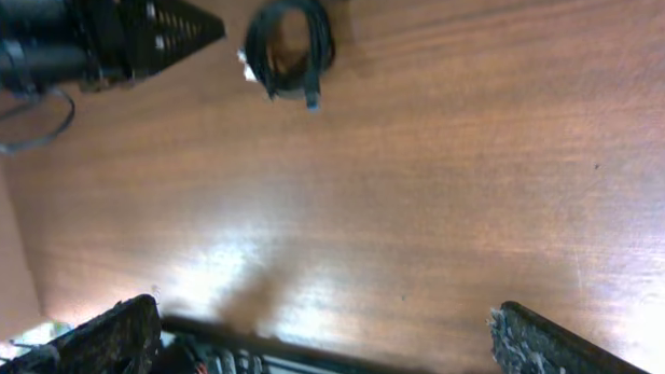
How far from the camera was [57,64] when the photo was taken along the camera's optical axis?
0.218 metres

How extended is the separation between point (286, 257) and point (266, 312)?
8.9 cm

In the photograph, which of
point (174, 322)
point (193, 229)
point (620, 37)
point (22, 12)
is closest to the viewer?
point (22, 12)

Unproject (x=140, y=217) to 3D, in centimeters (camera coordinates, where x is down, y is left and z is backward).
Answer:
(4.7, 30.0, -54.2)

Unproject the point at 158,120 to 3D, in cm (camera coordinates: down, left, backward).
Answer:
(-9.3, 24.0, -48.0)

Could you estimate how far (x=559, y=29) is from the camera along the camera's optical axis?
0.252 m

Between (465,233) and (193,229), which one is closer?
(465,233)

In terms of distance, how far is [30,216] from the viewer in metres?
0.734

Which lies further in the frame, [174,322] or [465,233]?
[174,322]

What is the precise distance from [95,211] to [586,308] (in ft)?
2.300

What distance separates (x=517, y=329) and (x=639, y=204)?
242 mm

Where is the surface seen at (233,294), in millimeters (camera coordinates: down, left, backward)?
(146, 135, -473)

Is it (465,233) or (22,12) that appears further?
(465,233)

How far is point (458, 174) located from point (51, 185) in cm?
74.8

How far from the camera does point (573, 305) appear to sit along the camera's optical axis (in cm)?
28.1

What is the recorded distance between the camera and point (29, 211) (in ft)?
2.405

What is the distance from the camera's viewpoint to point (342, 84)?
0.341m

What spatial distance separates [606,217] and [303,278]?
0.294 metres

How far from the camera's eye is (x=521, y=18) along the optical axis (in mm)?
262

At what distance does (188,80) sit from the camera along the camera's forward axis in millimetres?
439

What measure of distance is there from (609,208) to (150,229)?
56.3 centimetres

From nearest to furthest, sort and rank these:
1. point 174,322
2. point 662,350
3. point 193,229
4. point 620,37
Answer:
point 620,37 < point 662,350 < point 193,229 < point 174,322

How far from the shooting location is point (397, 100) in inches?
12.54
